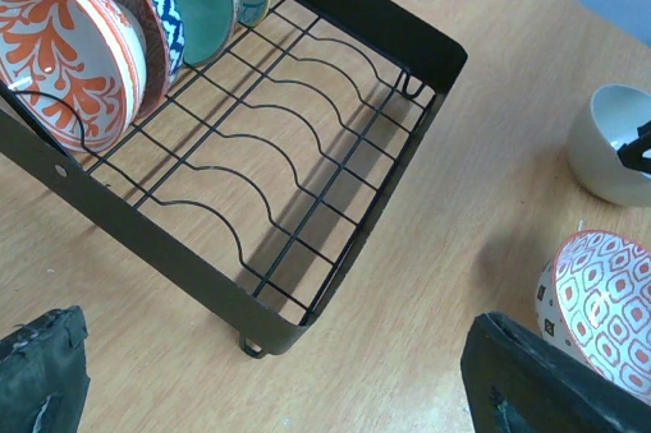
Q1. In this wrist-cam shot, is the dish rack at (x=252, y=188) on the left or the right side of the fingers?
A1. left

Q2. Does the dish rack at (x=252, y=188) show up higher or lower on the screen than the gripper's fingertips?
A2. higher

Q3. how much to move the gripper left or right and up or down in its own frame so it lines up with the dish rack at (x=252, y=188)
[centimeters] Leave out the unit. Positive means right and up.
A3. (-1.9, -10.0)

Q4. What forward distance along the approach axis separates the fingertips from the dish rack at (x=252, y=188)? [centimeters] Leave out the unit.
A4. 24.2

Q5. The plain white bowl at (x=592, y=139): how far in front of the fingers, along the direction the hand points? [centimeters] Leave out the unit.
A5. 30.5

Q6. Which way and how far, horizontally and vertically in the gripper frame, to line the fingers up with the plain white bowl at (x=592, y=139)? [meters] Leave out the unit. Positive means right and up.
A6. (0.255, -0.088)

